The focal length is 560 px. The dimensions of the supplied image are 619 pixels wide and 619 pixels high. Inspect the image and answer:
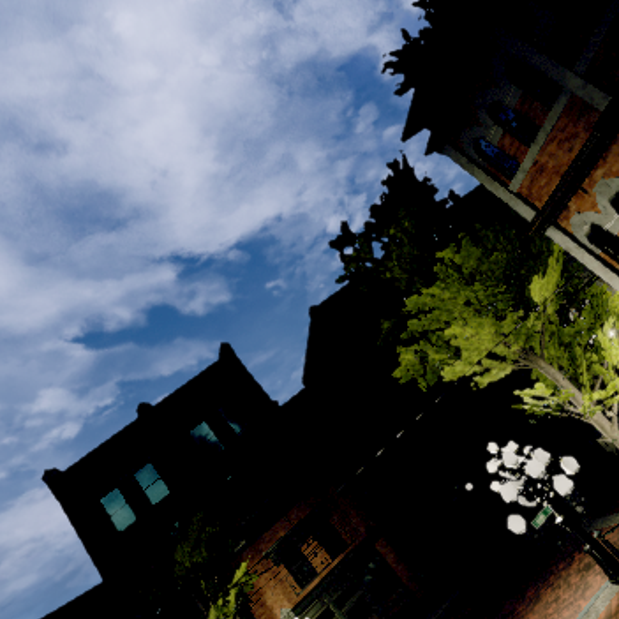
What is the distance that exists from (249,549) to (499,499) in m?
12.2

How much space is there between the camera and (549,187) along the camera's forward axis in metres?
11.0

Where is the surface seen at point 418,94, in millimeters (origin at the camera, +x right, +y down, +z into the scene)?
(2313, -4609, 11614)

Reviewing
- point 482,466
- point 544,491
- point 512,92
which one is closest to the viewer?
point 544,491

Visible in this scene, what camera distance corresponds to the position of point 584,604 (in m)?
14.1

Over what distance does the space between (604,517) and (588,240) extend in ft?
35.9

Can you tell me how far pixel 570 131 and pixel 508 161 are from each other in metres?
1.79

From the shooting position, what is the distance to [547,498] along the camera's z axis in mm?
8464

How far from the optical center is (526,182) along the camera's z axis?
11.3m

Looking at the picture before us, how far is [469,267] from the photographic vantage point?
522 inches

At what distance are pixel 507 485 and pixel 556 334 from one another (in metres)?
7.16

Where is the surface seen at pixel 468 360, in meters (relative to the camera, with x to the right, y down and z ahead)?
(3.76, 1.12, 13.73)

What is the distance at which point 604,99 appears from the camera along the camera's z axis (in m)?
8.85

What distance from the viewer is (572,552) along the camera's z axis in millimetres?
17791

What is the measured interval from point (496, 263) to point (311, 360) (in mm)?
25017

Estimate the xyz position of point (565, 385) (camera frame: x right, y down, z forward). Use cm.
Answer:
(589, 165, 1346)

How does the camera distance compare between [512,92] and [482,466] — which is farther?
[482,466]

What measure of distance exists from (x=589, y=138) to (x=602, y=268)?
109 inches

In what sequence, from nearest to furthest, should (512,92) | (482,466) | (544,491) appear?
(544,491) → (512,92) → (482,466)

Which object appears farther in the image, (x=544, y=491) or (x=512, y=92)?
(x=512, y=92)

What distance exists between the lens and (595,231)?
10993 mm

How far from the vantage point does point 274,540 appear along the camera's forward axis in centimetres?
2689
